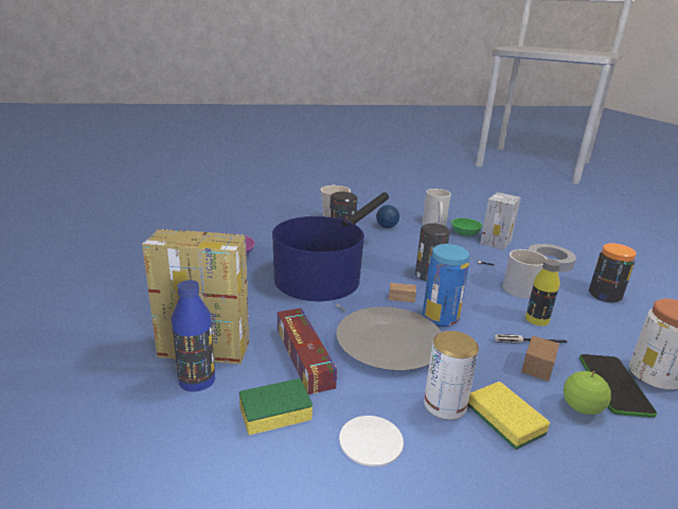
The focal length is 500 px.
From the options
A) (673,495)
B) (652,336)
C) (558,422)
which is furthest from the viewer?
(652,336)

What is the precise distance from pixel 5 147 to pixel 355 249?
1.727 m

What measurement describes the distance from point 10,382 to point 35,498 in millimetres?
253

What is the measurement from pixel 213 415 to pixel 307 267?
0.366m

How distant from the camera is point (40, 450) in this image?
0.667m

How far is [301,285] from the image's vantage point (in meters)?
1.034

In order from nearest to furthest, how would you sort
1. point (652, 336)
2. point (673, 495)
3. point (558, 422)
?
point (673, 495) → point (558, 422) → point (652, 336)

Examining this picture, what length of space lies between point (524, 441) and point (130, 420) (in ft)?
1.860

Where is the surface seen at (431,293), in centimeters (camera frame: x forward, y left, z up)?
(96.4, -17.9, -7.5)

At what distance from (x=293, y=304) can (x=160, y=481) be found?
459mm

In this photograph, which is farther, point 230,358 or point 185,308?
point 230,358

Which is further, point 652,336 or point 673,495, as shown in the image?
point 652,336

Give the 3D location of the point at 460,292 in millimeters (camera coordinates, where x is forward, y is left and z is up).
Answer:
(953, -232, -72)

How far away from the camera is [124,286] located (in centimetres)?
106.3

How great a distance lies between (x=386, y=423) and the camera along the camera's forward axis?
736mm

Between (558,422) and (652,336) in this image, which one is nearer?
(558,422)

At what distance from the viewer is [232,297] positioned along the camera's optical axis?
0.792 meters

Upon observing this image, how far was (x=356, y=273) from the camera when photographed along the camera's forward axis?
3.520ft

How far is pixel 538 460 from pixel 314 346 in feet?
1.228

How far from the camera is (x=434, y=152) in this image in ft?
7.497

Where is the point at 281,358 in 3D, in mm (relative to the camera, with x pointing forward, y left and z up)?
(868, 100, -182)

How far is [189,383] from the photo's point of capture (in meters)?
0.776

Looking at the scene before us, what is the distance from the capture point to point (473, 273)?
120.1 centimetres
